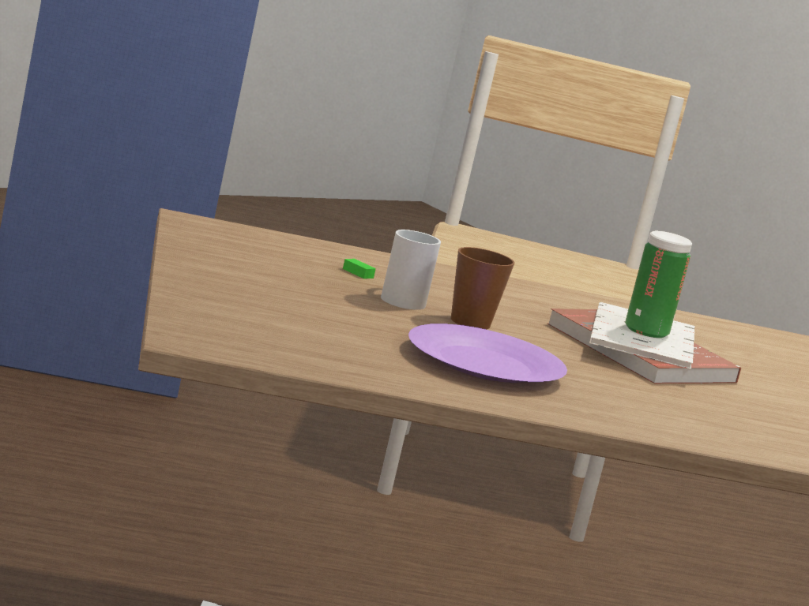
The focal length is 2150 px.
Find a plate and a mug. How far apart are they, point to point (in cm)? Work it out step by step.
Plate: pixel (487, 353), depth: about 300.1 cm
Mug: pixel (410, 269), depth: about 313.3 cm
Offset in the image plane: about 16.1 cm
Depth offset = 313.3 - 300.1 = 13.2 cm
Total distance = sqrt(offset in the image plane^2 + depth offset^2) = sqrt(16.1^2 + 13.2^2) = 20.8 cm
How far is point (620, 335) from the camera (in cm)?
313.7
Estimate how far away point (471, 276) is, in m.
3.099
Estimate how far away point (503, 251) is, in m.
4.263
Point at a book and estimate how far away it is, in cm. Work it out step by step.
Position in the image: (640, 345)
Opposite edges: (594, 322), (692, 347)
Size in the image = sqrt((692 - 594)^2 + (347 - 322)^2) = 101 px
Real size: about 14.9 cm
Distance = focal length * real size / size in the image = 2150 * 14.9 / 101 = 317.2 cm
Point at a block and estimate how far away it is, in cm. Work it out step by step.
Position in the image: (359, 268)
Opposite edges: (344, 261), (373, 275)
Size in the image = sqrt((373 - 344)^2 + (275 - 261)^2) = 32 px
Real size: about 5.2 cm
Distance = focal length * real size / size in the image = 2150 * 5.2 / 32 = 349.4 cm
